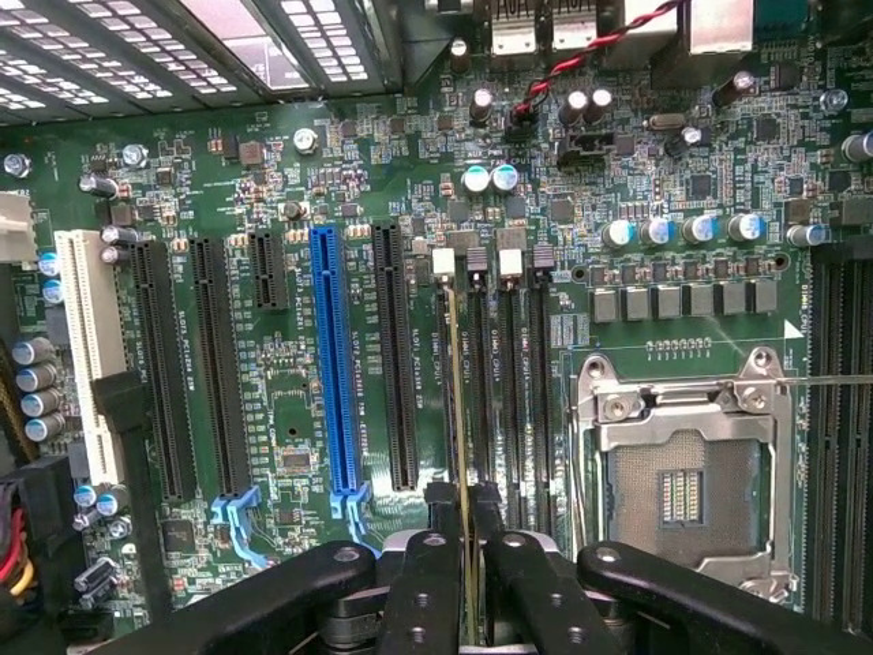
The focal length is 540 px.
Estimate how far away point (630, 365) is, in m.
0.18
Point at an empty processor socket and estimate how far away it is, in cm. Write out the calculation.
Pixel: (689, 479)
Edges: (599, 472), (793, 472)
Apparent size = 793 - 599 = 194 px
True size ≈ 6.8 cm
Depth = focal length * true size / apparent size = 540 * 6.8 / 194 = 18.9 cm
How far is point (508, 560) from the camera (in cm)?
10.1
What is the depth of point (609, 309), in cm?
17.8
